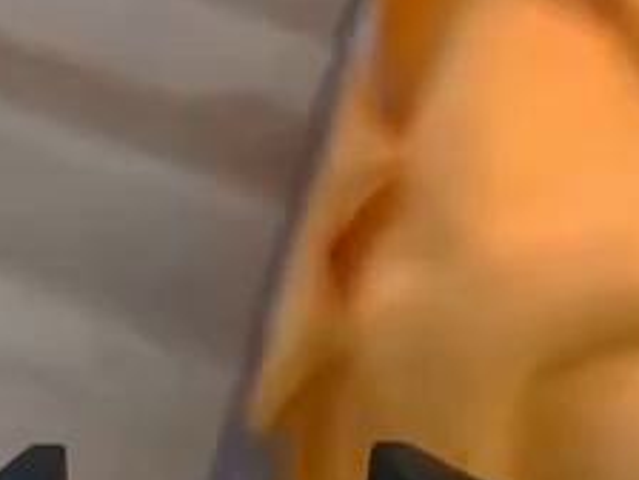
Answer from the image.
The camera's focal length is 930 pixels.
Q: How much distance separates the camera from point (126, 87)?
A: 0.244 m
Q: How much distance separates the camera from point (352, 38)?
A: 0.253 m
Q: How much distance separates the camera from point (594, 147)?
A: 0.176 m
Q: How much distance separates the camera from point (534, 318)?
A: 0.163 m
